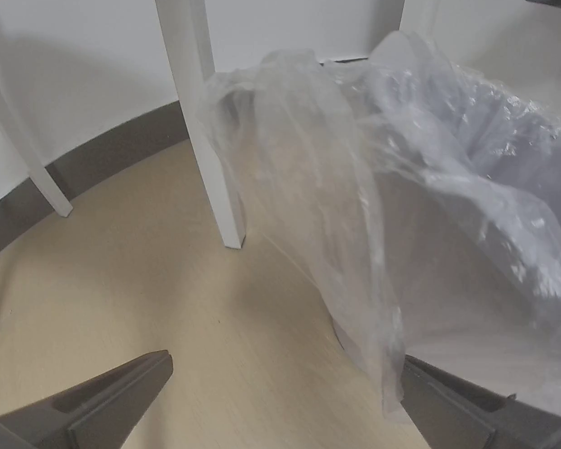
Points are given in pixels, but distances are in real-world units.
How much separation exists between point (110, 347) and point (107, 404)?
10.64 inches

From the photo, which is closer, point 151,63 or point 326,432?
point 326,432

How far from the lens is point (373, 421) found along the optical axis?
188 mm

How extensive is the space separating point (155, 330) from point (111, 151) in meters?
0.371

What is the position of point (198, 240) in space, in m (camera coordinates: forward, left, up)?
(0.336, 0.121, -0.023)

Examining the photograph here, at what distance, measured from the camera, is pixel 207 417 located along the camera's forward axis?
0.636 feet

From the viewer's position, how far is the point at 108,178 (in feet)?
1.410

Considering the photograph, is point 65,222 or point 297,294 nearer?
point 297,294

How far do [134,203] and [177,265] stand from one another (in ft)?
0.561

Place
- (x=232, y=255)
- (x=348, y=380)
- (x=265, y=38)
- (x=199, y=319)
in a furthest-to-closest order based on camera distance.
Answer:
(x=265, y=38) > (x=232, y=255) > (x=199, y=319) > (x=348, y=380)

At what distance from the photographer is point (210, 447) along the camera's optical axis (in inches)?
6.83

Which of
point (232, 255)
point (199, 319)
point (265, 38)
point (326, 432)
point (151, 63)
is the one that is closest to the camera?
point (326, 432)

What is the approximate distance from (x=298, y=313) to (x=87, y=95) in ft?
1.642

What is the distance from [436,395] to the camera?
0.054 meters

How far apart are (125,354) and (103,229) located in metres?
0.226

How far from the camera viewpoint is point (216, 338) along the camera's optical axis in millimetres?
249

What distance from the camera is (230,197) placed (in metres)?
0.258

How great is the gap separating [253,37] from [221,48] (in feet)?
0.265

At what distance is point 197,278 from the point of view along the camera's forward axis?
0.298m

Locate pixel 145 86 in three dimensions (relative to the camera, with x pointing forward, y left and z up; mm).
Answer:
(379, 256, 269)

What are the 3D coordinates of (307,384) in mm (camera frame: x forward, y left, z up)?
(218, -30, -171)

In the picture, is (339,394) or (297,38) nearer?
(339,394)

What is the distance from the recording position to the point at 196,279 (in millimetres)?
297
